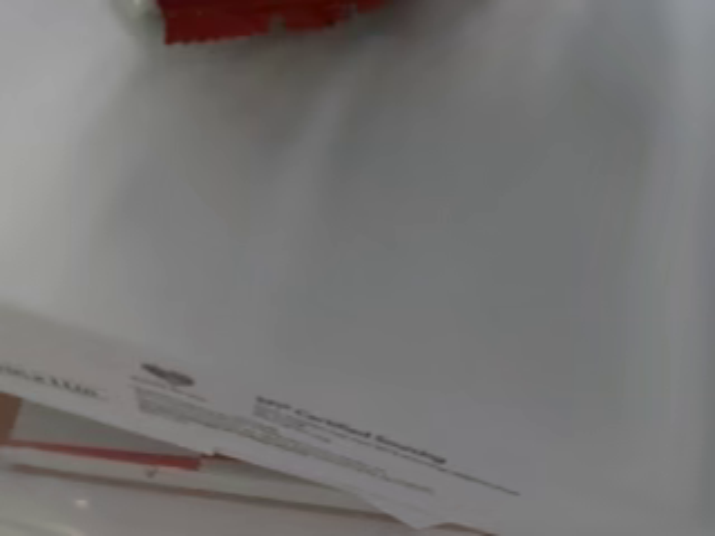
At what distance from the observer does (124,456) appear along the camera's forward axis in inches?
7.46

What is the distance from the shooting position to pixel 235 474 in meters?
0.206

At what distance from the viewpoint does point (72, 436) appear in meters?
0.188
